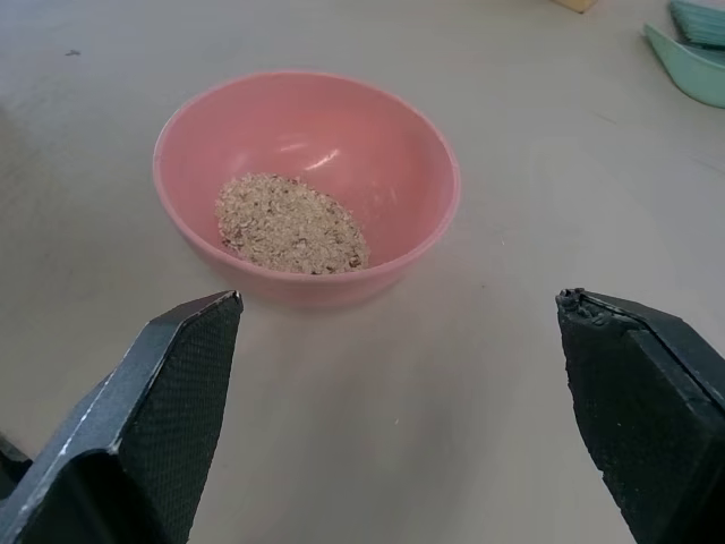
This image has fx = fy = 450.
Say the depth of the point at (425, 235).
The point at (425, 235) sits about 8.2 inches away.
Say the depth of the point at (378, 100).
The point at (378, 100) sits about 9.2 inches away.
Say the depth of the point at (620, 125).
The point at (620, 125) sits about 14.2 inches away.
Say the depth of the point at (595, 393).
The point at (595, 393) sits about 3.3 inches away.
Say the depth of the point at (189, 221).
The point at (189, 221) sits about 8.2 inches away.
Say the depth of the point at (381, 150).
The point at (381, 150) sits about 9.4 inches away.
